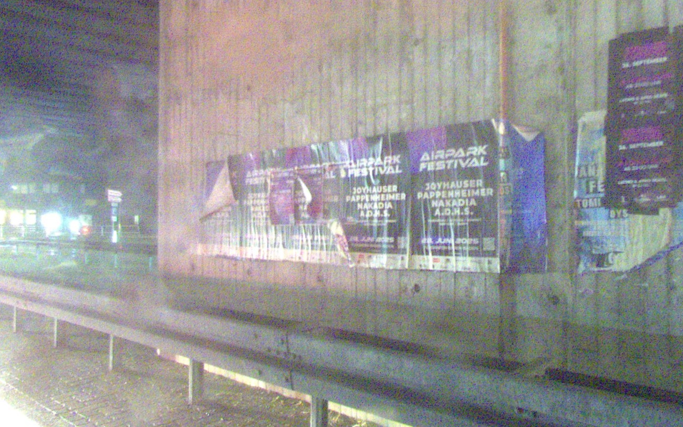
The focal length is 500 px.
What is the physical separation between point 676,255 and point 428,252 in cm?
128

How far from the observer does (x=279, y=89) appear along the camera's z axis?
156 inches

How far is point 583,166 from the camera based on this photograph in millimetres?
2454

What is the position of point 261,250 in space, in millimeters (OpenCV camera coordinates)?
(-629, 285, 4063)

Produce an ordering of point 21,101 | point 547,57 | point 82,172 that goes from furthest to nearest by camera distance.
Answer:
1. point 82,172
2. point 21,101
3. point 547,57

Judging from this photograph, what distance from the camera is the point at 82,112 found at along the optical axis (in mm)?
17098

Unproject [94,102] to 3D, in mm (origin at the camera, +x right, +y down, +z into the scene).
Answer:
(-7335, -3203, 15387)

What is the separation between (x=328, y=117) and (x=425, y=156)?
0.88m

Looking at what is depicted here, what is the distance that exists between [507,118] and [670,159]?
2.71 ft

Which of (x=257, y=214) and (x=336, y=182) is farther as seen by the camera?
(x=257, y=214)

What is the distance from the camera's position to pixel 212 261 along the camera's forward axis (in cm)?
452

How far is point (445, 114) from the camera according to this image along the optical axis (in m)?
2.97

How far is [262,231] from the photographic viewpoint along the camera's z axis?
4.06 metres

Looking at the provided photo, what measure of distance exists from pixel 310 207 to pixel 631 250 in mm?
2115

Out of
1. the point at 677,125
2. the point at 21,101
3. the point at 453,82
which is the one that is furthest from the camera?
the point at 21,101

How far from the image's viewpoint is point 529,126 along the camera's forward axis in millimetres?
2702

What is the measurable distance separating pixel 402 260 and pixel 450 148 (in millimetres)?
732

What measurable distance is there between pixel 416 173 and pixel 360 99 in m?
0.69

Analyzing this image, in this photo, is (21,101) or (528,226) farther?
(21,101)

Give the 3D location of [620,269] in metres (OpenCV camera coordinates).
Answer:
(1.31, 0.26, 2.31)

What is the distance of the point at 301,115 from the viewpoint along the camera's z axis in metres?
3.81

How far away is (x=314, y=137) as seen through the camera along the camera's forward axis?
374 centimetres

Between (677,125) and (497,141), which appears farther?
(497,141)
